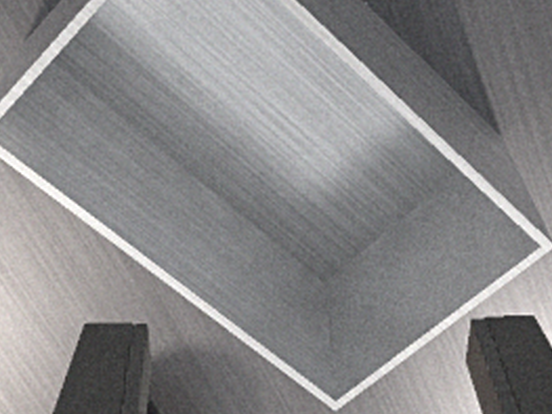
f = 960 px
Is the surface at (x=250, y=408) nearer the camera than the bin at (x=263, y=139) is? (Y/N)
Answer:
N
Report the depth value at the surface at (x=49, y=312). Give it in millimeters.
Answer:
The depth is 306 mm.
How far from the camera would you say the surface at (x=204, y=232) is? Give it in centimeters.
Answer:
The camera is 26.0 cm from the surface at (x=204, y=232).
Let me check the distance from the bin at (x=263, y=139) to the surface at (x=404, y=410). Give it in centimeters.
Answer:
Somewhere around 11.5 cm.
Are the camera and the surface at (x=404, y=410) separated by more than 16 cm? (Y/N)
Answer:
Y
